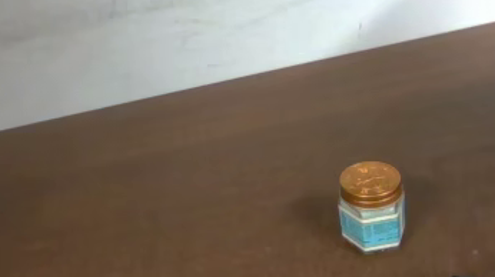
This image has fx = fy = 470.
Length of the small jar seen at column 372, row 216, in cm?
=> 6.1 cm.
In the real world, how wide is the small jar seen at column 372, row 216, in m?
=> 0.041 m.
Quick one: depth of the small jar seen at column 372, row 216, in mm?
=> 300 mm.
